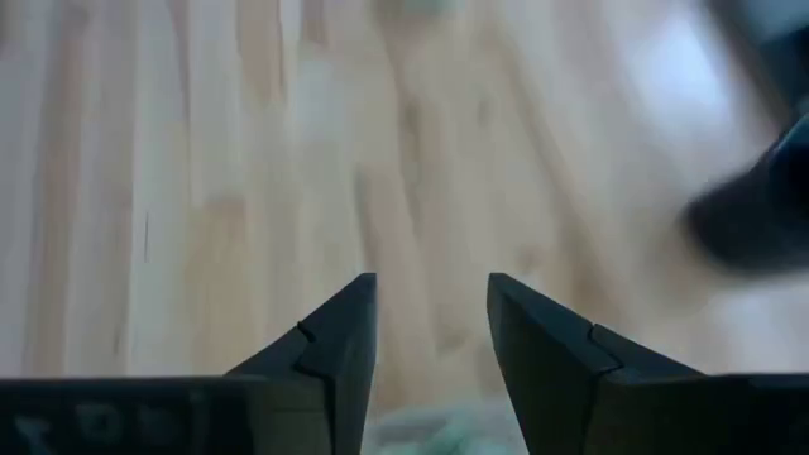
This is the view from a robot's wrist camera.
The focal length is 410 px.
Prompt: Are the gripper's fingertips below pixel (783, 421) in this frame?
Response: no

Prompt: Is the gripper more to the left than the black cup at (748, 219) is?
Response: yes

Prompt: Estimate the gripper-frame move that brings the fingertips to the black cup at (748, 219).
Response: right: 23.8 cm, then down: 4.3 cm, then forward: 18.0 cm

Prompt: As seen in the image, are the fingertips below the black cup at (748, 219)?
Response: yes

